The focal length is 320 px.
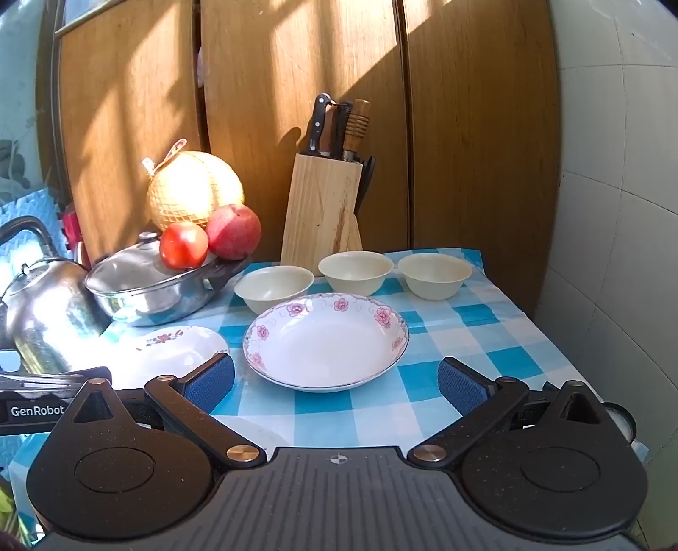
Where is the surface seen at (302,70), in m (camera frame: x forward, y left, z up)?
(0.469, 0.064, 0.386)

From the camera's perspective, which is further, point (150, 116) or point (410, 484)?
point (150, 116)

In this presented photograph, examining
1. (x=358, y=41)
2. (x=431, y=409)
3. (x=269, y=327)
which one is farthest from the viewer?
(x=358, y=41)

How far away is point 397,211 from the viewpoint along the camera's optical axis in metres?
0.61

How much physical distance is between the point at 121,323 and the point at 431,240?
2.003 feet

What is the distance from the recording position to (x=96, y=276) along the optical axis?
0.41m

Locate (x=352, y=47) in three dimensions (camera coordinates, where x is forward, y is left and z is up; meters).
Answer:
(0.454, -0.026, 0.434)

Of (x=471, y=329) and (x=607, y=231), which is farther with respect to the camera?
(x=607, y=231)

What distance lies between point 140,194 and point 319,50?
46.3 centimetres

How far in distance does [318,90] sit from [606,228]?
0.62 metres

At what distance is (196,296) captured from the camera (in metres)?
0.44

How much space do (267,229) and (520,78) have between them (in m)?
0.63

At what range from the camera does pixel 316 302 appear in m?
0.43

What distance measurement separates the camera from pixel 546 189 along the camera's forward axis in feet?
1.94

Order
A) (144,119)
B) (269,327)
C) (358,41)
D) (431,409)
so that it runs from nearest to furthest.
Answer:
(431,409) → (269,327) → (358,41) → (144,119)

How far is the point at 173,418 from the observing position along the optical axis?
6.6cm

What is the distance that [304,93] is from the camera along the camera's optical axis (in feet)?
1.61

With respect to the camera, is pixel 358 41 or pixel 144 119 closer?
pixel 358 41

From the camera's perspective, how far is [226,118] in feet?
1.63

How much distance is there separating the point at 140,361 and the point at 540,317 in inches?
35.15

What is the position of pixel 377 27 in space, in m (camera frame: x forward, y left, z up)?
(0.436, -0.073, 0.478)

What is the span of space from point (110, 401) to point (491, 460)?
0.09m

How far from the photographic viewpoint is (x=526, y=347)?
346mm
